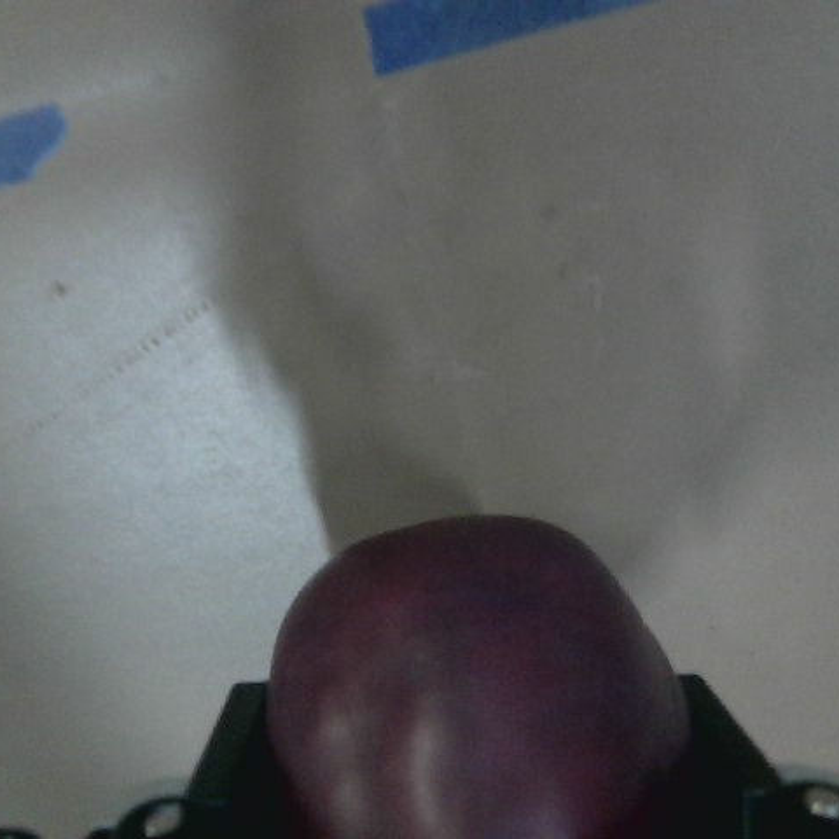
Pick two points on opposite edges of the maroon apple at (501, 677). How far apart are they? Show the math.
True size ≈ 7.1 cm
Edge pixels: (271, 677), (675, 677)
Size in pixels = 675 − 271 = 404 px
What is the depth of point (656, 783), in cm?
13.0
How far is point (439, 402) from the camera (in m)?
0.159
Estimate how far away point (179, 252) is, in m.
0.143
